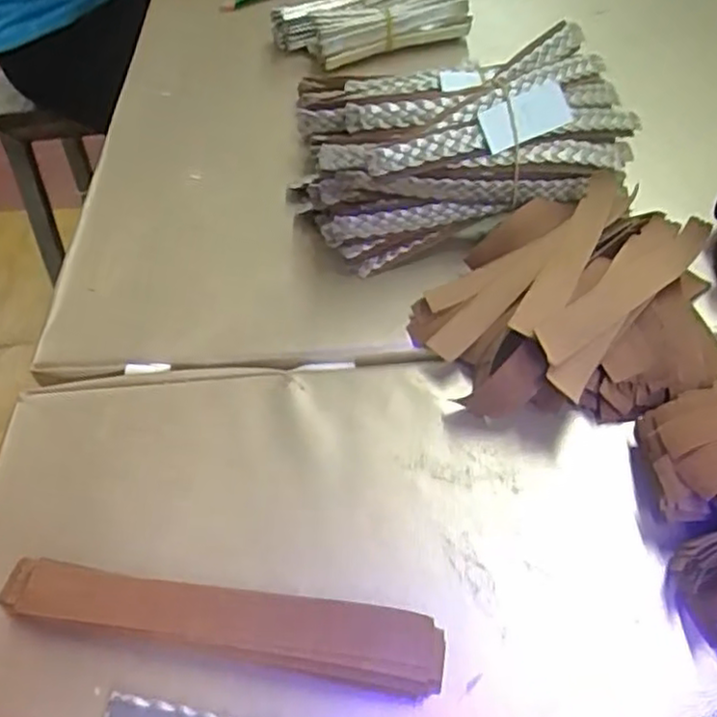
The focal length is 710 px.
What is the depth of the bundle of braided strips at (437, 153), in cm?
41.0
